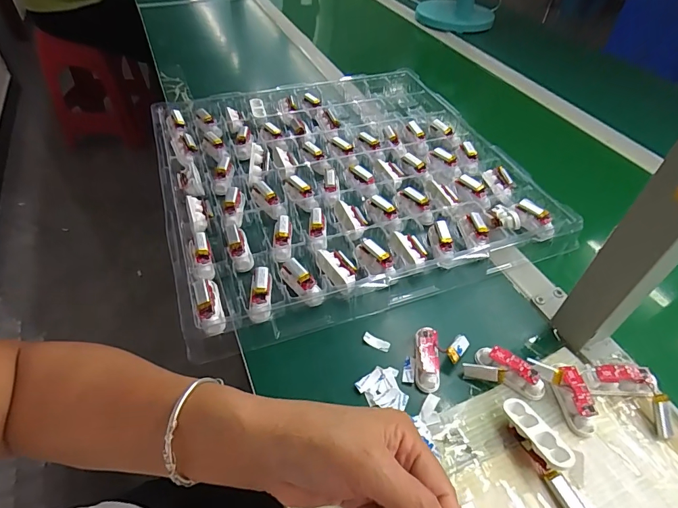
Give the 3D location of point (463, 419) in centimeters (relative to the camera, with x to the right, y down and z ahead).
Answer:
(10.7, 14.2, 34.6)

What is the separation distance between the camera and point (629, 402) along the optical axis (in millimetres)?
363

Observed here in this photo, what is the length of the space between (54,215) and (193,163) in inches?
55.26

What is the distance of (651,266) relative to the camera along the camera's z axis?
31.1 cm

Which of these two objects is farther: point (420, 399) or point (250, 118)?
point (250, 118)

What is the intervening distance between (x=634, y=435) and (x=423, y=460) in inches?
9.25

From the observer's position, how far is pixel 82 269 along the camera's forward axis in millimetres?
1549

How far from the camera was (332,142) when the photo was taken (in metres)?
0.601

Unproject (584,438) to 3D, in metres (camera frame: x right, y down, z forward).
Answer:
(0.205, 0.154, 0.336)

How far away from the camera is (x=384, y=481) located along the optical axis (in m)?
0.194

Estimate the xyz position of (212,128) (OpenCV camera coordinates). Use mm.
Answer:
(-196, -195, 625)

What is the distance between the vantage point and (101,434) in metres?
0.252

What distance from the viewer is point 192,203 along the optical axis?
49.8 cm

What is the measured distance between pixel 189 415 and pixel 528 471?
0.862 ft

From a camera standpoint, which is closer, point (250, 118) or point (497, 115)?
point (250, 118)

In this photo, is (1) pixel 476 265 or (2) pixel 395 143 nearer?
(1) pixel 476 265

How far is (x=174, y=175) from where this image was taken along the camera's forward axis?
0.527 meters

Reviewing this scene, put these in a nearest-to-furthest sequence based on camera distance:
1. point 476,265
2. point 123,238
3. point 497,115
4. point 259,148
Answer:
point 476,265 → point 259,148 → point 497,115 → point 123,238

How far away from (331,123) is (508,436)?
0.479 m

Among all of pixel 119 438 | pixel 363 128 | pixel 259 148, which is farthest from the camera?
pixel 363 128

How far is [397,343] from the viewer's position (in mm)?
396

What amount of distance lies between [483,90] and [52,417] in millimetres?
1388

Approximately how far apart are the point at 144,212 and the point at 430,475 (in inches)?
62.42
